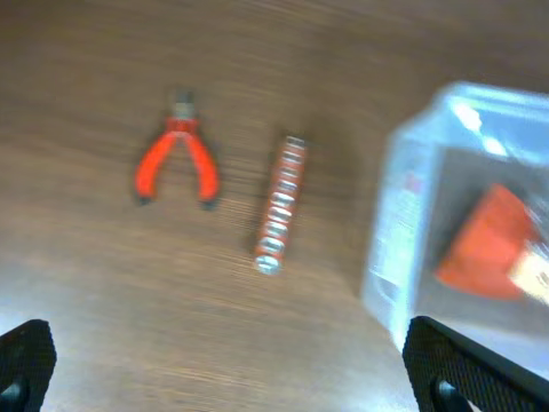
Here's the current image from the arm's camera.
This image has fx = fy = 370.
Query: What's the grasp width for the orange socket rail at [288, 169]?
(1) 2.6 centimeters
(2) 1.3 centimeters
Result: 1
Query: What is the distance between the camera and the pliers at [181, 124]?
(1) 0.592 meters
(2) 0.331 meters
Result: 2
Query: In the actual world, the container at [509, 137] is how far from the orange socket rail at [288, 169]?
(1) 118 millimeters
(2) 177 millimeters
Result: 2
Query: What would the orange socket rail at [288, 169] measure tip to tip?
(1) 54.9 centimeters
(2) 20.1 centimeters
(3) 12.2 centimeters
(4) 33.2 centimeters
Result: 3
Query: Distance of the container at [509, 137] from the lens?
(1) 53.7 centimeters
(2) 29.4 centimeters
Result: 2
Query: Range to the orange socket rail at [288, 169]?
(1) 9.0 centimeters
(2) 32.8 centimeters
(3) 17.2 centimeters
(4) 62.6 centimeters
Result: 2
